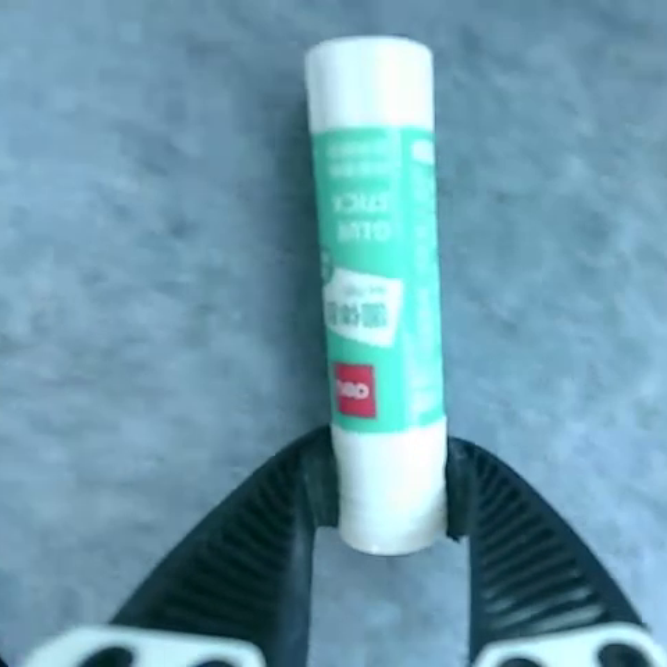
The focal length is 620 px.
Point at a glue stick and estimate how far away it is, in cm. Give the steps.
Location: (370, 84)
Edges: (367, 36), (390, 554)
Apparent span = √((390 - 367)² + (554 - 36)²) = 519 px
Real span ≈ 8.6 cm
Depth = focal length · real span / apparent span = 620 · 8.6 / 519 = 10.3 cm
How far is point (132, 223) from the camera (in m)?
0.121
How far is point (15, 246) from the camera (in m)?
0.121
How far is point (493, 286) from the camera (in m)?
0.126
